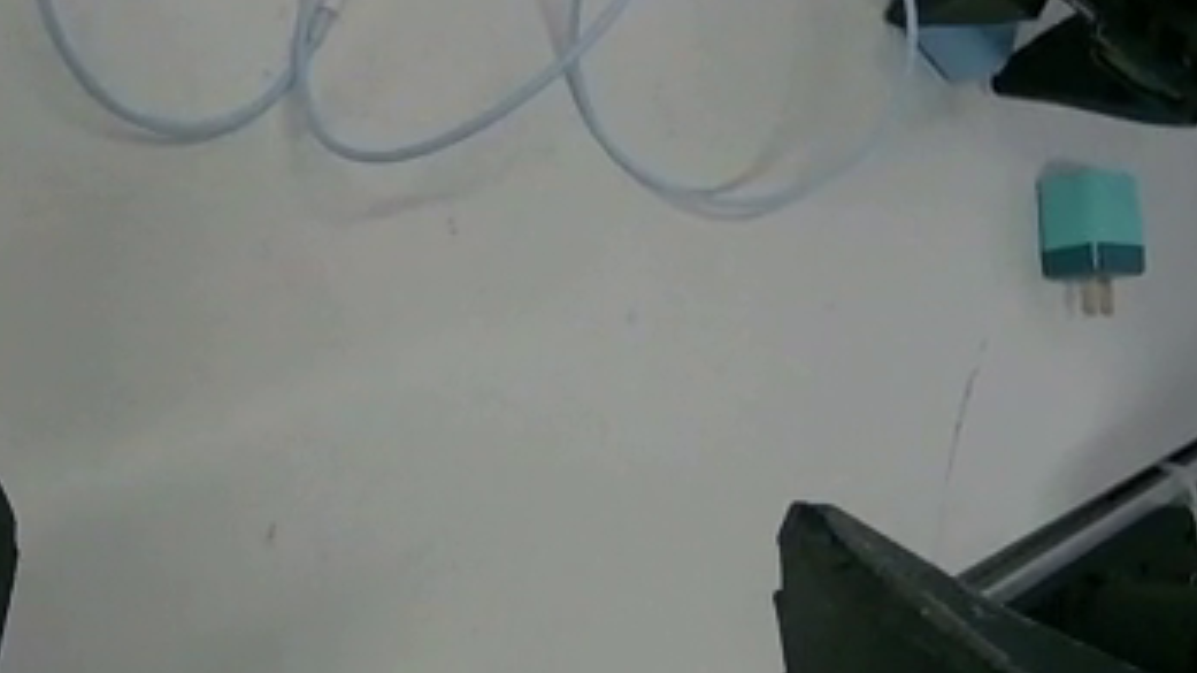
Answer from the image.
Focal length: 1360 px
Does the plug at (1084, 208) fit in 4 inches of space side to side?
Yes.
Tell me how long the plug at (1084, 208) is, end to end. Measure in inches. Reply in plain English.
I make the plug at (1084, 208) about 2.4 inches.
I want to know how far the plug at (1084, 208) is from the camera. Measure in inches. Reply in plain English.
I'd say 22.4 inches.
